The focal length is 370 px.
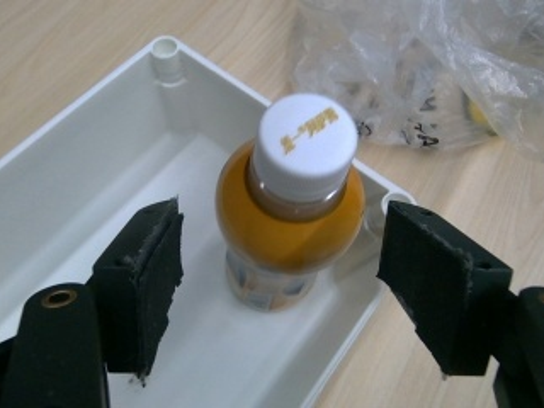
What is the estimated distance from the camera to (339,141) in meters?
0.110

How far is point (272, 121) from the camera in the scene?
0.365 ft

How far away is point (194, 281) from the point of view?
0.253 m

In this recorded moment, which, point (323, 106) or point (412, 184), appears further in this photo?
point (412, 184)

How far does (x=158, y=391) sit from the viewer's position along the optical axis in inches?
8.89

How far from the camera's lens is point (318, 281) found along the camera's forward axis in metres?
0.259

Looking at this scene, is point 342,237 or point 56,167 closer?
point 342,237

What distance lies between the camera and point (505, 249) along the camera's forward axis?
279 millimetres

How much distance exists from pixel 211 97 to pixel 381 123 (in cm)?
12.8

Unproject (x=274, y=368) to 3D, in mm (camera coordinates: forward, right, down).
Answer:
(236, 1, 105)

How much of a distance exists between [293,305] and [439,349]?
0.562 feet

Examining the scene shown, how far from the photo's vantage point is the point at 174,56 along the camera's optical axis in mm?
231

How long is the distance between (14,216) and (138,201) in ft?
0.267

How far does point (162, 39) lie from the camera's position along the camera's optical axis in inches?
9.20

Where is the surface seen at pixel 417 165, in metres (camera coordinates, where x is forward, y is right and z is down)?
(0.302, 0.116, -0.031)

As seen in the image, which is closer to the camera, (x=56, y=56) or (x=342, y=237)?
(x=342, y=237)

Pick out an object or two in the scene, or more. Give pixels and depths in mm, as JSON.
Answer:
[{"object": "bottle", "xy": [289, 221], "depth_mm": 129}]

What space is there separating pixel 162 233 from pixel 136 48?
1.008ft
